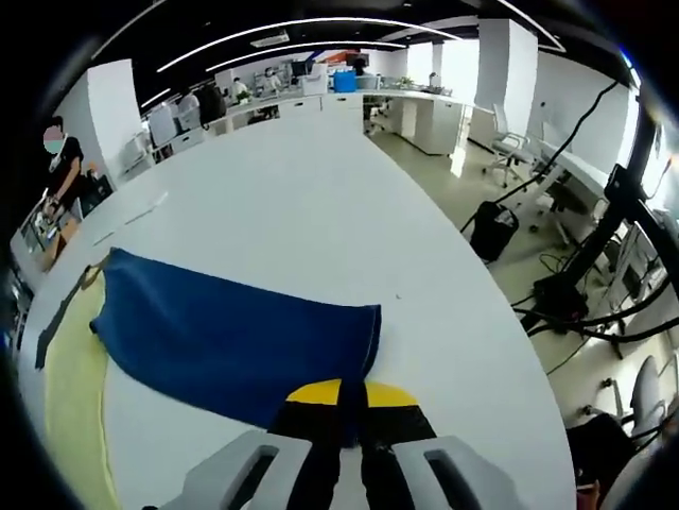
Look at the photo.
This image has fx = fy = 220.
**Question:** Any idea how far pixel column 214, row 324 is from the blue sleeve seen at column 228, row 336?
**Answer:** 1.7 centimeters

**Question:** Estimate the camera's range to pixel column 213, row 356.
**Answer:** 12.5 centimeters

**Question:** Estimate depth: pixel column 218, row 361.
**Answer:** 12.2 centimeters

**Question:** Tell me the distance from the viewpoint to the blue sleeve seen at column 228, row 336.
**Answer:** 13.5 centimeters

